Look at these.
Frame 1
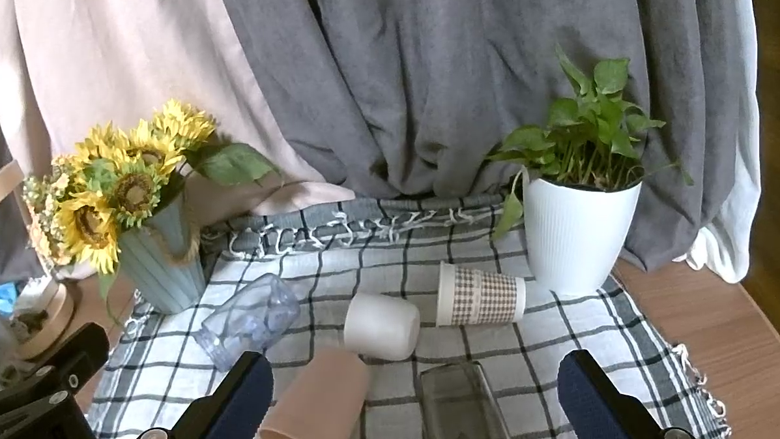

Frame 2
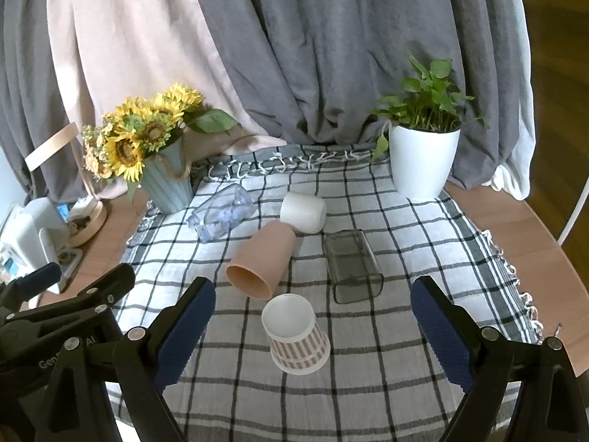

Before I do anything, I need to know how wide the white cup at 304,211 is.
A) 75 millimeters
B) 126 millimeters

A) 75 millimeters

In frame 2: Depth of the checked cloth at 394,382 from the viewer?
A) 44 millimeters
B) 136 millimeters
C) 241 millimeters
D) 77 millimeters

C) 241 millimeters

